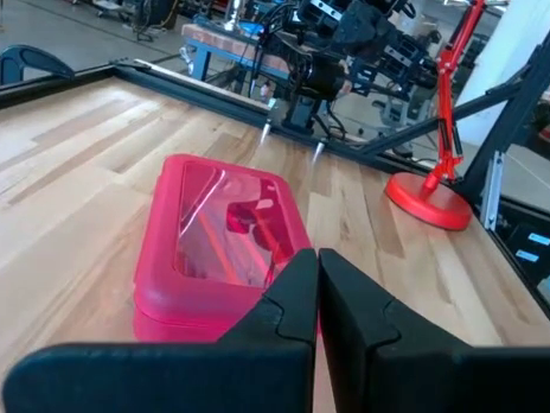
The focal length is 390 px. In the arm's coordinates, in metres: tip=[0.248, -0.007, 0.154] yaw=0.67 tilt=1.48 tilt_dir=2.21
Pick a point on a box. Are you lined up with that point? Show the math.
Box: at (222, 242)
Where the gripper would land if lowered vertically: below the image
Error right in the image ≈ -0.028 m
Error up in the image ≈ 0.219 m
Image right, in the arm's axes = (cos(yaw), sin(yaw)) = (cos(0.67), sin(0.67)) = (0.784, 0.621)
Image up, in the arm's axes = (-sin(yaw), cos(yaw)) = (-0.621, 0.784)
Move = error right × image right + error up × image up = -0.028 × (0.784, 0.621) + 0.219 × (-0.621, 0.784) = (-0.158, 0.154) m
Target = tip + move = (0.248, -0.007) + (-0.158, 0.154) = (0.090, 0.147) m
Length of the move = √((-0.158)² + 0.154²) = 0.221 m
Lined up (within 0.02 m)? 0.221 ≥ 0.02, so no
